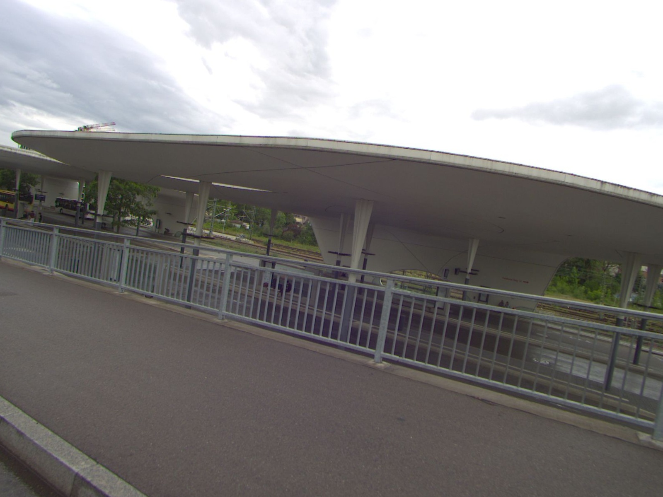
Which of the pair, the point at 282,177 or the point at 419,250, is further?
the point at 419,250

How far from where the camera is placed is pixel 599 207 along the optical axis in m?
11.8

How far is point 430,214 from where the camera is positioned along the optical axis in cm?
1761

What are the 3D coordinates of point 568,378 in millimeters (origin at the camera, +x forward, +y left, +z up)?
(21235, -12356, -6524)

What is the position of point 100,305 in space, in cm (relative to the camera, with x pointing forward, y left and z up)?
(616, 350, -83)

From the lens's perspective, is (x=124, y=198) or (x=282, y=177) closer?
(x=282, y=177)

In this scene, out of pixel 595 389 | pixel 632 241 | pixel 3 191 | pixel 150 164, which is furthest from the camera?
pixel 3 191

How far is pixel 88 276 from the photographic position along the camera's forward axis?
783 cm

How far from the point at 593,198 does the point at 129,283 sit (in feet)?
37.7

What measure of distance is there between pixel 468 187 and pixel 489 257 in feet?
111

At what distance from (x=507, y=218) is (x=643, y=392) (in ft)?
49.8

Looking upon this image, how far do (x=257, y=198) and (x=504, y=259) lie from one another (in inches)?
1028

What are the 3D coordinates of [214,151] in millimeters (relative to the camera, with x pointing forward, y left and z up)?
(14018, 4013, 3186)

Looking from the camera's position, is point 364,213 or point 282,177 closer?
point 282,177

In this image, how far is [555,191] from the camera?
11.1 metres

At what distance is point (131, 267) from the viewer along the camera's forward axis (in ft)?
23.2

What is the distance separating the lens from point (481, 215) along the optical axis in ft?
47.7

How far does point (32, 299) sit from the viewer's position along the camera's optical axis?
6092 millimetres

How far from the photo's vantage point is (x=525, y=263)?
135 feet

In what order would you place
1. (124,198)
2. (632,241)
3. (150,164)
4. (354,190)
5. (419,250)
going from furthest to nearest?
(419,250)
(124,198)
(150,164)
(632,241)
(354,190)

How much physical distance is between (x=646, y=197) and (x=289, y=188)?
37.8 ft

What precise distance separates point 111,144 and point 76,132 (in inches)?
93.9

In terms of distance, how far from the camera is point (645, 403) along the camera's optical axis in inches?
747
